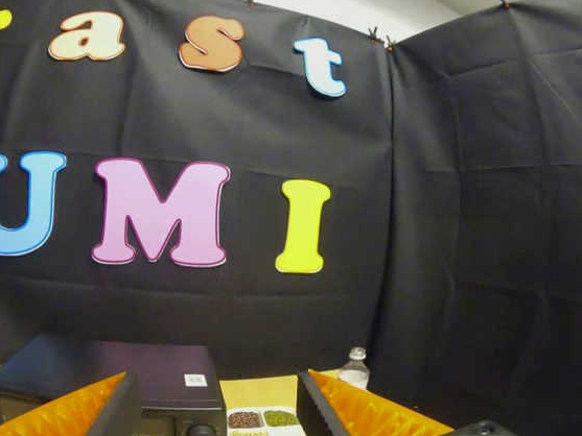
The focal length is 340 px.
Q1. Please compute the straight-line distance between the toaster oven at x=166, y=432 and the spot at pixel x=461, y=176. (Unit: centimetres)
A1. 104.0 centimetres

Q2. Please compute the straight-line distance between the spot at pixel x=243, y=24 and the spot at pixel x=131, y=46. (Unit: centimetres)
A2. 39.8 centimetres

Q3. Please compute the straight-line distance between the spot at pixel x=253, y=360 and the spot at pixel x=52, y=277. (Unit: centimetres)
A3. 63.1 centimetres

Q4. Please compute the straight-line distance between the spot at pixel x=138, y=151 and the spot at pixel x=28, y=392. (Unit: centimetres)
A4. 72.1 centimetres

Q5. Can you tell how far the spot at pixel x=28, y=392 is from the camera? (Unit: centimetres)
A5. 26.6 centimetres

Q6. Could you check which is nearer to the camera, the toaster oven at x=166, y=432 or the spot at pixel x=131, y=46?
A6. The toaster oven at x=166, y=432

